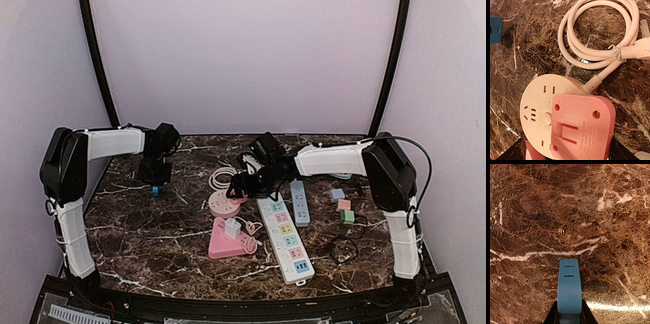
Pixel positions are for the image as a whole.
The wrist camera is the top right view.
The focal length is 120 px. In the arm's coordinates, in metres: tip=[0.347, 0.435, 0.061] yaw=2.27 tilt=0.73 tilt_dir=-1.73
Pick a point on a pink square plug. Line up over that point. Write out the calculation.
Pink square plug: pixel (582, 131)
Going straight down, the gripper lands at: (566, 144)
Error right in the image: about 0.014 m
Error up in the image: about 0.015 m
Image right, in the arm's axes = (cos(yaw), sin(yaw)) = (cos(2.27), sin(2.27)) = (-0.644, 0.765)
Image up, in the arm's axes = (-sin(yaw), cos(yaw)) = (-0.765, -0.644)
Move = error right * image right + error up * image up = 0.014 * (-0.644, 0.765) + 0.015 * (-0.765, -0.644) = (-0.020, 0.001) m
New position = tip + move = (0.347, 0.435) + (-0.020, 0.001) = (0.327, 0.436) m
Distance to move = sqrt((-0.020)^2 + 0.001^2) = 0.02002 m
Lined up before the move (within 0.02 m)? 0.02002 >= 0.02, so no
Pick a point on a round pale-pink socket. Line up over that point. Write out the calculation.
Round pale-pink socket: pixel (540, 103)
Going straight down, the gripper lands at: (566, 144)
Error right in the image: about -0.045 m
Error up in the image: about 0.034 m
Image right, in the arm's axes = (cos(yaw), sin(yaw)) = (cos(2.27), sin(2.27)) = (-0.644, 0.765)
Image up, in the arm's axes = (-sin(yaw), cos(yaw)) = (-0.765, -0.644)
Move = error right * image right + error up * image up = -0.045 * (-0.644, 0.765) + 0.034 * (-0.765, -0.644) = (0.003, -0.056) m
New position = tip + move = (0.347, 0.435) + (0.003, -0.056) = (0.350, 0.379) m
Distance to move = sqrt(0.003^2 + (-0.056)^2) = 0.056 m
Lined up before the move (within 0.02 m)? 0.056 >= 0.02, so no
